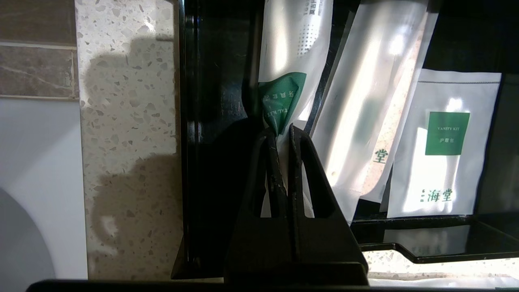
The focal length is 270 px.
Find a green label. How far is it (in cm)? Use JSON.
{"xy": [447, 123], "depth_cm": 16.6}
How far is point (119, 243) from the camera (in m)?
0.17
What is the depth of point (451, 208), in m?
0.18
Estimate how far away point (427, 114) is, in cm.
16.4
